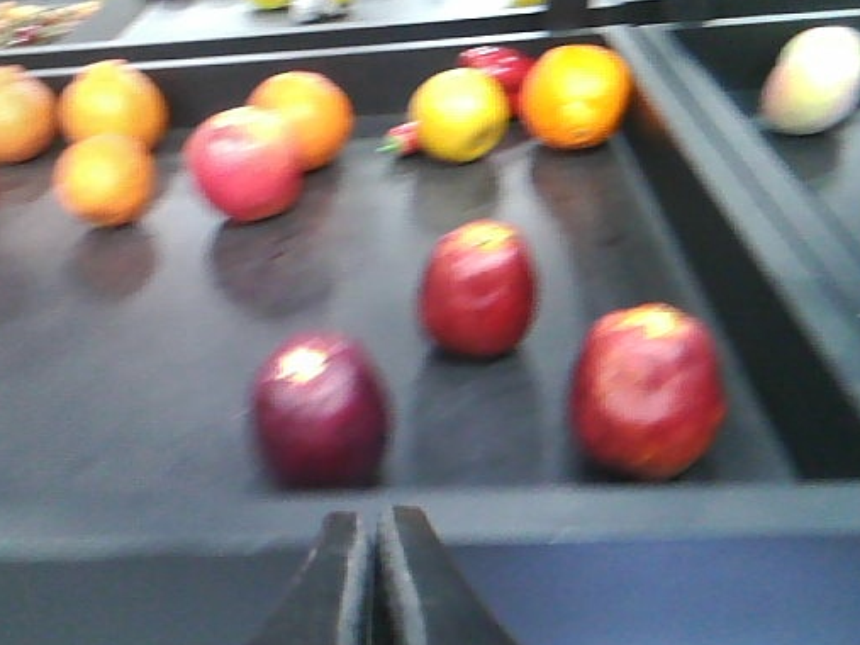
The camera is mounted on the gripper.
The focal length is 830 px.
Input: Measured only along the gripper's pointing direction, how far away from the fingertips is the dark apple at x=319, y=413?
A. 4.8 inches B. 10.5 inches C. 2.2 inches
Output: B. 10.5 inches
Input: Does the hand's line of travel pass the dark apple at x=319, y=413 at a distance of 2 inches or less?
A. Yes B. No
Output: B. No
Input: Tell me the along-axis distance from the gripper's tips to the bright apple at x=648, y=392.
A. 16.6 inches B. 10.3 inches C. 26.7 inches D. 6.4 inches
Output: B. 10.3 inches
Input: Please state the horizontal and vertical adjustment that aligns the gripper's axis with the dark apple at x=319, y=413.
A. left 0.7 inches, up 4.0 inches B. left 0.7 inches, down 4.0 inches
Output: B. left 0.7 inches, down 4.0 inches
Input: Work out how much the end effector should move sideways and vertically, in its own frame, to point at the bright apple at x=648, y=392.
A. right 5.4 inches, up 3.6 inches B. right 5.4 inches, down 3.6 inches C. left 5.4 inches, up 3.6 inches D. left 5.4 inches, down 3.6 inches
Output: B. right 5.4 inches, down 3.6 inches
